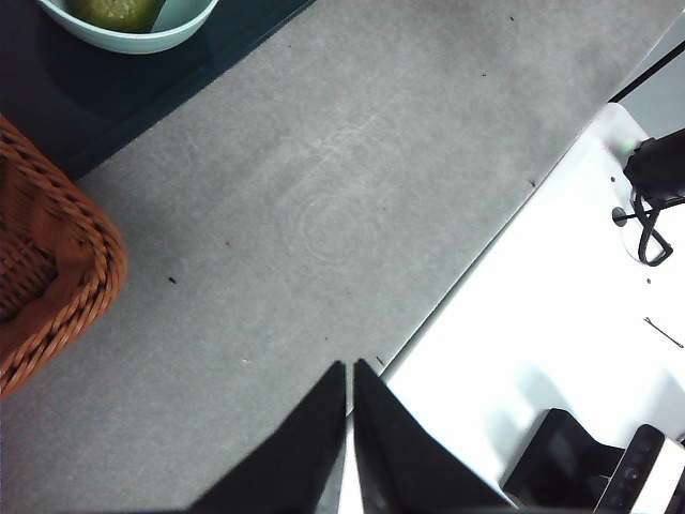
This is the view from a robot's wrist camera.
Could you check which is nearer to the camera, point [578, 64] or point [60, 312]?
point [60, 312]

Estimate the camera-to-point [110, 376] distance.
30.1 centimetres

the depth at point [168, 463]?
30.6 centimetres

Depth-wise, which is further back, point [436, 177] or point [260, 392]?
point [436, 177]

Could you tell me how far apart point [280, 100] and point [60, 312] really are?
21.6 centimetres

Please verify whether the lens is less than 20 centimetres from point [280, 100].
no

